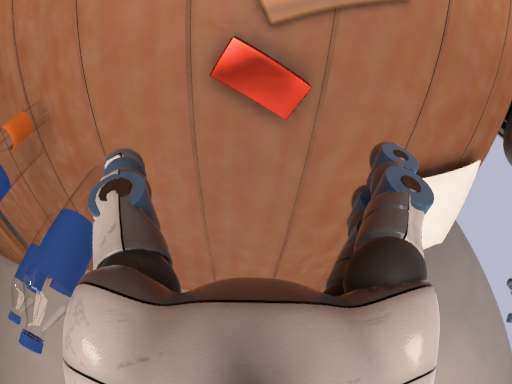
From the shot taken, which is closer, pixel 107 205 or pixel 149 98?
pixel 107 205

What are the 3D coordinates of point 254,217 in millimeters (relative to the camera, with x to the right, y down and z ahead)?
(-3, 45, 383)

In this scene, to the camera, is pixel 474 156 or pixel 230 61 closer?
pixel 230 61

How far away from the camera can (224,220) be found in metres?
0.389

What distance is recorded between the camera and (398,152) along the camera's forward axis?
8.7 centimetres

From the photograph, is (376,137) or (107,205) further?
(376,137)

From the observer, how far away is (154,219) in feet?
0.282

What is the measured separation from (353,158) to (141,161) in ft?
0.928

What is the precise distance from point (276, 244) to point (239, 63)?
13.65 inches

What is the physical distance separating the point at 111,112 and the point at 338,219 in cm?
41.6

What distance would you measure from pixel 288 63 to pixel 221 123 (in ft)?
0.363

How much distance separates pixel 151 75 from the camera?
0.217 meters

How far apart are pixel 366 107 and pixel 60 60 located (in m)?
0.428

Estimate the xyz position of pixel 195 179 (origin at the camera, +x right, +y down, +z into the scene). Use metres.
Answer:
(-0.093, -0.019, 0.326)

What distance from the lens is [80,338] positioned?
26 millimetres

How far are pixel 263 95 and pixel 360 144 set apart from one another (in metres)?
0.158

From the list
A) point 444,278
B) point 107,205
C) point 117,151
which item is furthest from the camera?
point 444,278

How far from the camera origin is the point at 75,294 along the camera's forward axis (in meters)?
0.034

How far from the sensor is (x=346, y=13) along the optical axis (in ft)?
0.550

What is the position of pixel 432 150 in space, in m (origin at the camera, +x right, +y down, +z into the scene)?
(0.296, -0.070, 0.279)

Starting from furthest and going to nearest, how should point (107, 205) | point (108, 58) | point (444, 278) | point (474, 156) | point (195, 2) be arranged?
point (444, 278), point (474, 156), point (108, 58), point (195, 2), point (107, 205)

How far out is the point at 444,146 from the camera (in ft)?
0.890

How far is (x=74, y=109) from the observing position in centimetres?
23.2
